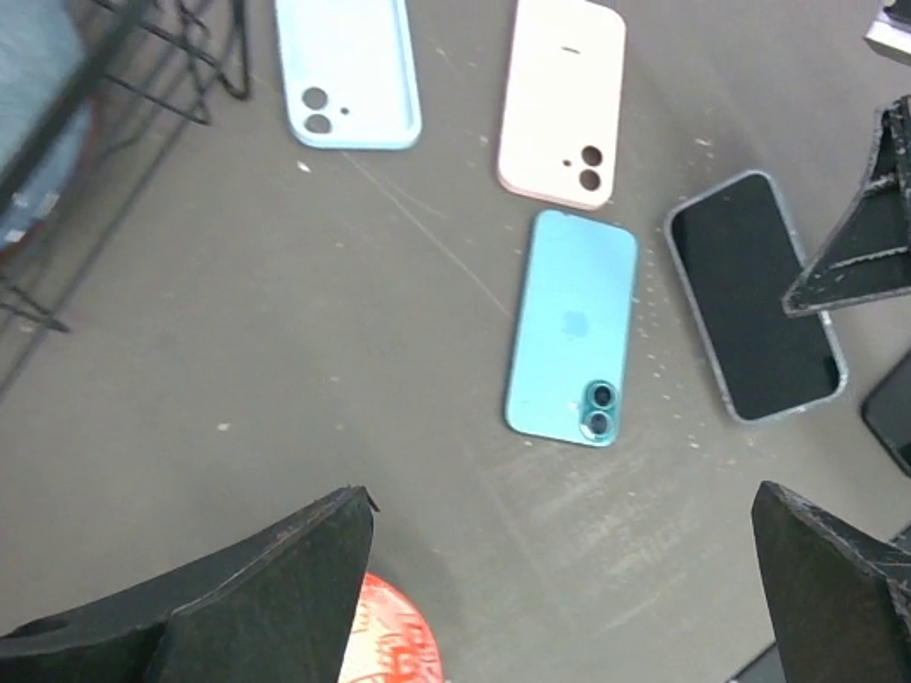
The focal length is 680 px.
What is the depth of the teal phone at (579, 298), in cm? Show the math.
Actual span ≈ 14.6 cm
Edge pixels: (558, 439), (591, 220)
Span in the image = √((591 − 558)² + (439 − 220)²) = 221 px
Depth = focal length × actual span ÷ span in the image = 680 × 14.6 ÷ 221 = 44.9 cm
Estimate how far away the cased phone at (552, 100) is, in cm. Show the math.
Actual span ≈ 7.8 cm
Edge pixels: (506, 96), (619, 108)
Span in the image = √((619 − 506)² + (108 − 96)²) = 114 px
Depth = focal length × actual span ÷ span in the image = 680 × 7.8 ÷ 114 = 46.5 cm
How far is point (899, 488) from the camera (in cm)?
48.3
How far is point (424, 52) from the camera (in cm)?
43.4
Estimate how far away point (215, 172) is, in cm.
38.3
